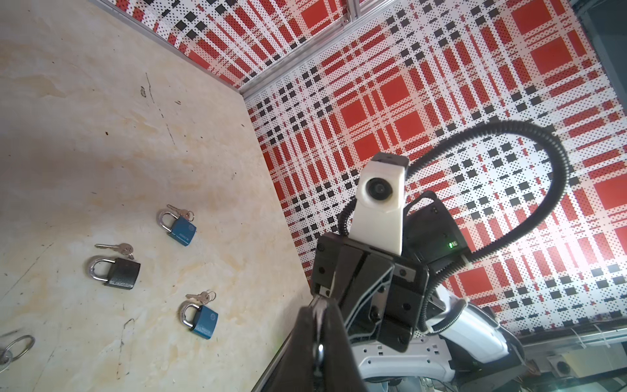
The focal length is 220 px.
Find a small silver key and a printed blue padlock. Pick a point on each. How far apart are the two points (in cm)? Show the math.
Small silver key: pixel (203, 297), depth ~ 37.6 cm
Printed blue padlock: pixel (205, 317), depth ~ 35.5 cm
Difference across the image ~ 2.6 cm
Depth difference = 37.6 - 35.5 = 2.1 cm
Distance = sqrt(difference across the image**2 + depth difference**2) = sqrt(2.6**2 + 2.1**2) = 3.3 cm
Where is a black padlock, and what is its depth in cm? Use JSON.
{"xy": [122, 274], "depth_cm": 27.8}
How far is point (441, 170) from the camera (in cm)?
66.5
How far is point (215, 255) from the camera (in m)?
0.432
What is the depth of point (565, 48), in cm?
56.9
